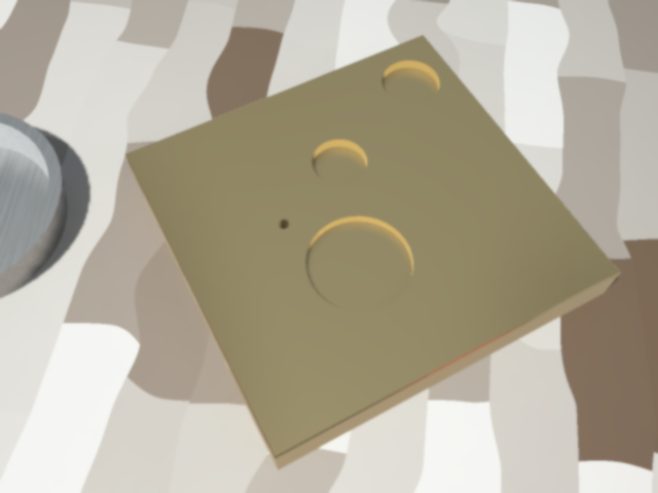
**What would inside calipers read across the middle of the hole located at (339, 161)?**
roughly 2.2 centimeters

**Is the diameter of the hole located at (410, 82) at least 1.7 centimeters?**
yes

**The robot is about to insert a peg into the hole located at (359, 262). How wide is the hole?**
roughly 3.9 centimeters

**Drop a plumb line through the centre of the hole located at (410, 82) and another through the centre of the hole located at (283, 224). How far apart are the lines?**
roughly 8.6 centimeters

